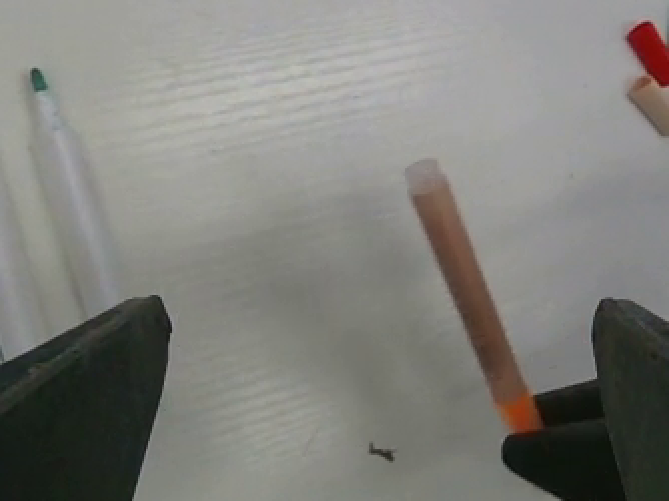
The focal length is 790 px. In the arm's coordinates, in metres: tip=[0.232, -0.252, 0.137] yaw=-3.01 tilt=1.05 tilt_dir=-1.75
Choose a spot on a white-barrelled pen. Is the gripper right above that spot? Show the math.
White-barrelled pen: at (73, 197)
Where the gripper would land: (212, 303)
Gap right in the picture ≈ -0.045 m
Gap up in the picture ≈ 0.032 m
Picture right, in the arm's axes = (cos(yaw), sin(yaw)) = (cos(-3.01), sin(-3.01)) = (-0.991, -0.131)
Picture up, in the arm's axes = (-sin(yaw), cos(yaw)) = (0.131, -0.991)
Move = gap right * picture right + gap up * picture up = -0.045 * (-0.991, -0.131) + 0.032 * (0.131, -0.991) = (0.049, -0.026) m
New position = tip + move = (0.232, -0.252) + (0.049, -0.026) = (0.281, -0.278) m
Length of the move = sqrt(0.049^2 + (-0.026)^2) = 0.055 m
Lined up (within 0.02 m)? 0.055 >= 0.02, so no
